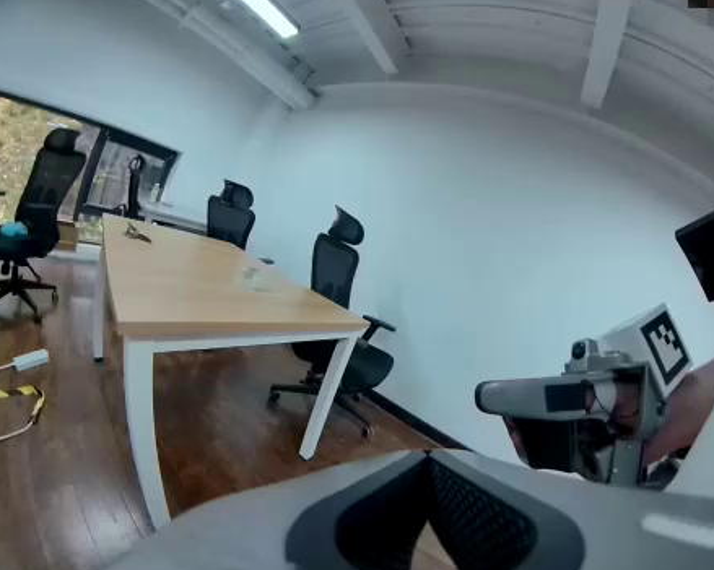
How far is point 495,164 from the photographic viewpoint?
4.986ft

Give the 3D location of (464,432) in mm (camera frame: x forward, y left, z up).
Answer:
(1373, -703, -1015)

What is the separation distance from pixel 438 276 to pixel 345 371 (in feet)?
2.96

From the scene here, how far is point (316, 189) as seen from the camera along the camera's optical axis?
2399mm

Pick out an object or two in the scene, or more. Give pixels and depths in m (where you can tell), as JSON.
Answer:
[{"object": "tape", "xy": [261, 275]}, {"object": "table", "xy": [202, 320], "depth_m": 0.486}, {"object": "chair", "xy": [334, 272], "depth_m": 1.457}]

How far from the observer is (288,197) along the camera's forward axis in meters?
2.60

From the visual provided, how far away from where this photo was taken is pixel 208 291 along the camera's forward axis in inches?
25.47

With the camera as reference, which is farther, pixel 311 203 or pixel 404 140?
pixel 311 203

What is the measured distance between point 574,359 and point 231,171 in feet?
12.29

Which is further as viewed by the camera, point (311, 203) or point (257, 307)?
point (311, 203)

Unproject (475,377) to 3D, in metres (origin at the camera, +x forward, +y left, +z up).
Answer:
(1.397, -0.764, -0.604)

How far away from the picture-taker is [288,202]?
2.59 metres

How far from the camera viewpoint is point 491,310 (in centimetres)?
140.6

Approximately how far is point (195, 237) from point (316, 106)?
227.1 cm

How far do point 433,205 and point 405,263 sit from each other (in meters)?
0.48

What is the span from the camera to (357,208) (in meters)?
2.10

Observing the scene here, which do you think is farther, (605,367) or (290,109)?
(290,109)

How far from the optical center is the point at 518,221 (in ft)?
4.56
